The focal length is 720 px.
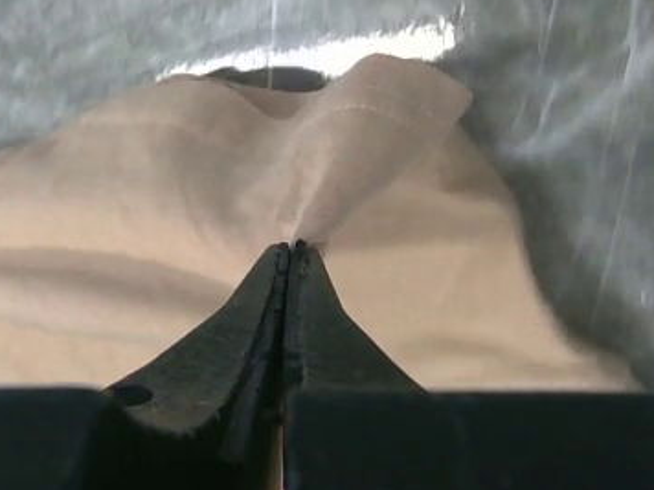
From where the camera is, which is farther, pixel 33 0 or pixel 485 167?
pixel 33 0

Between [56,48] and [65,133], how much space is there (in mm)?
35

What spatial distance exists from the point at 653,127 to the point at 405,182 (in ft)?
0.249

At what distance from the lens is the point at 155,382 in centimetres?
8.2

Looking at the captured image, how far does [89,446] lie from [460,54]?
21.2 centimetres

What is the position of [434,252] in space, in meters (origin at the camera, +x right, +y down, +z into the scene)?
(0.036, 0.002, 0.243)

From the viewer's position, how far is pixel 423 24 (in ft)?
0.750

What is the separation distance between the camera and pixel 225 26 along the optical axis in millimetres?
257

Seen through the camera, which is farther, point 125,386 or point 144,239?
point 144,239

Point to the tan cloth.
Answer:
(322,167)

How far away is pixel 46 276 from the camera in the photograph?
0.328 m

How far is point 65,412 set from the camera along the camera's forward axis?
0.034 m

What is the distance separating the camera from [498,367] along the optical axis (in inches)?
9.82

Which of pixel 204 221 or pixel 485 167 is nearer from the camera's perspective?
pixel 485 167

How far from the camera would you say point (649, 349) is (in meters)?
0.231

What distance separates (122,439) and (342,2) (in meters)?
0.219

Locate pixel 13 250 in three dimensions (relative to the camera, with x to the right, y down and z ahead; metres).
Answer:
(-0.144, 0.002, 0.332)

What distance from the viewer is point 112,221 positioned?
0.974 feet
